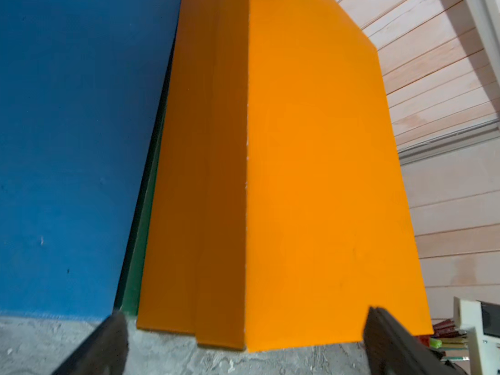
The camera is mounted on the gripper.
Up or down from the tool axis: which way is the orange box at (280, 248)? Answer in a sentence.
To aim directly at the orange box at (280, 248), the end effector must shift, in its own frame, down.
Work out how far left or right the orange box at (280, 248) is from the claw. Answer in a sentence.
The horizontal offset in the image from the tool tip to the orange box at (280, 248) is 0.7 in right.
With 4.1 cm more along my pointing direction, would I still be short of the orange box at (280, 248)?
Yes
